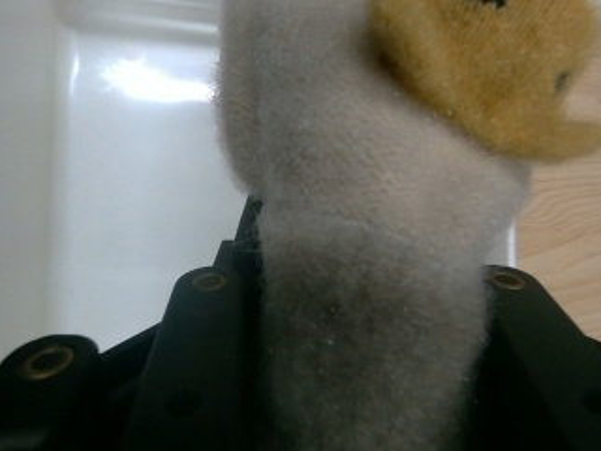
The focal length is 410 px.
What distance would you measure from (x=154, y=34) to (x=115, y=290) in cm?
14.0

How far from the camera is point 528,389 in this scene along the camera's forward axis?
0.055m

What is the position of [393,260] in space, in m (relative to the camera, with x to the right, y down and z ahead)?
(0.015, 0.006, 0.065)

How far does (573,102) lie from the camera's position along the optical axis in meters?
0.284

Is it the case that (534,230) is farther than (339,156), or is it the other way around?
(534,230)

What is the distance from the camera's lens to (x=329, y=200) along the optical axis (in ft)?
0.223

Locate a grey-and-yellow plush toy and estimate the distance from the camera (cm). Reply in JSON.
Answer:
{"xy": [378, 205], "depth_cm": 6.6}

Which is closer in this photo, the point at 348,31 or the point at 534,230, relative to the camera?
the point at 348,31

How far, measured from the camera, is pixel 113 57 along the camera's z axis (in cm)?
21.9

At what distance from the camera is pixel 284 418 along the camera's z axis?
6.9cm

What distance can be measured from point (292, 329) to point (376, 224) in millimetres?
23

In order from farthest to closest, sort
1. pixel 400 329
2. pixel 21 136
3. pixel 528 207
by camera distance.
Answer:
pixel 528 207, pixel 21 136, pixel 400 329

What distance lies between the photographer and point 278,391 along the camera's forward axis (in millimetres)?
70

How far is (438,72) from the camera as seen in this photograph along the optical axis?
0.069m

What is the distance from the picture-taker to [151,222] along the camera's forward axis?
0.220 m

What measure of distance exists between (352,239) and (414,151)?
18 millimetres

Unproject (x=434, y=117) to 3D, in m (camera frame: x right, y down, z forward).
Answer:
(0.023, -0.019, 0.070)

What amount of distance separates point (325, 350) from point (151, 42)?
0.215 metres
